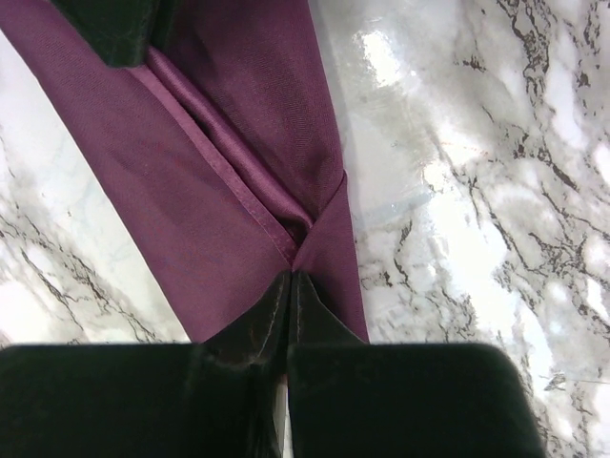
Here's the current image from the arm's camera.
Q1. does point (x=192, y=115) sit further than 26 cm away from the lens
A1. no

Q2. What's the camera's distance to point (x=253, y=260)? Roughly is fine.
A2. It's 16 cm away.

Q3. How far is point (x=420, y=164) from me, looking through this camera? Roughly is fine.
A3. It's roughly 14 cm from the lens.

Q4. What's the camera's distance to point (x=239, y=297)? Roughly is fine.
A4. The camera is 16 cm from point (x=239, y=297).

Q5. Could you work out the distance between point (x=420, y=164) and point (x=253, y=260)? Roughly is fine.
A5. Somewhere around 8 cm.

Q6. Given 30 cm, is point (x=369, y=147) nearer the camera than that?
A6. yes

